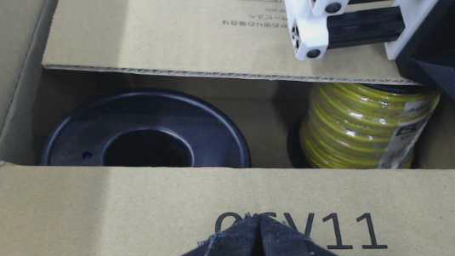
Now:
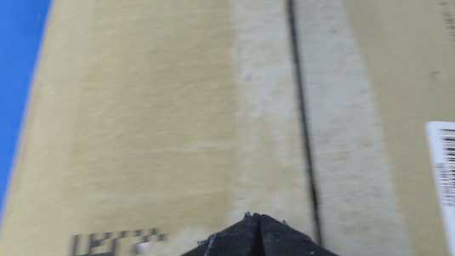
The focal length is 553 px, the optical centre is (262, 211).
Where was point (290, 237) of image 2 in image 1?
on the gripper
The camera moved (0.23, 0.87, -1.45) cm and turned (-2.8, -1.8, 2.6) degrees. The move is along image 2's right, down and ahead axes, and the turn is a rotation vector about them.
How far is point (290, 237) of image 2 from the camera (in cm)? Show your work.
In image 1: it moves with the camera, so can't triangulate
Estimated depth ≈ 12.8 cm
